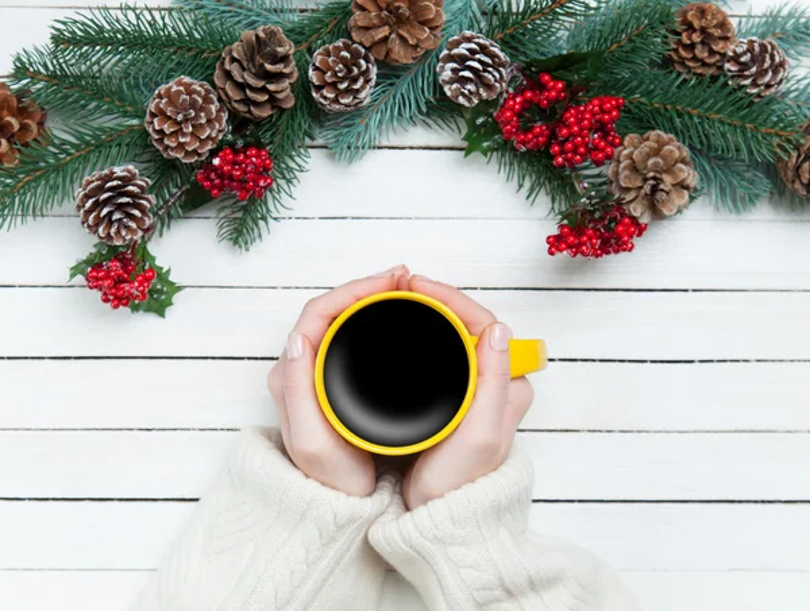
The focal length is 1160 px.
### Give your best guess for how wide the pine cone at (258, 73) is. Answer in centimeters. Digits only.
5.4

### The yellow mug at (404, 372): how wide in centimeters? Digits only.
8.7

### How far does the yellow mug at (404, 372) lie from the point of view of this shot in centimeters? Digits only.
62.7

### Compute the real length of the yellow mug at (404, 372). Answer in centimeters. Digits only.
12.4

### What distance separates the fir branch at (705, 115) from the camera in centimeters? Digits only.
66.9

